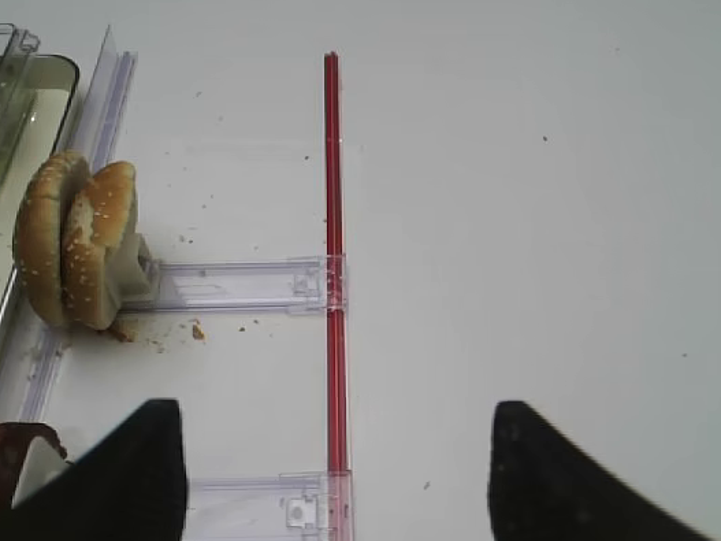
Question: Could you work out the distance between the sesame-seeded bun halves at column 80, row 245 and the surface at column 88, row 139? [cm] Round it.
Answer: approximately 18 centimeters

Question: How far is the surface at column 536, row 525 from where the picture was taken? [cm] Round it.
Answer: approximately 10 centimeters

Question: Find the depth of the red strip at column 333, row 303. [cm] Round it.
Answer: approximately 40 centimeters

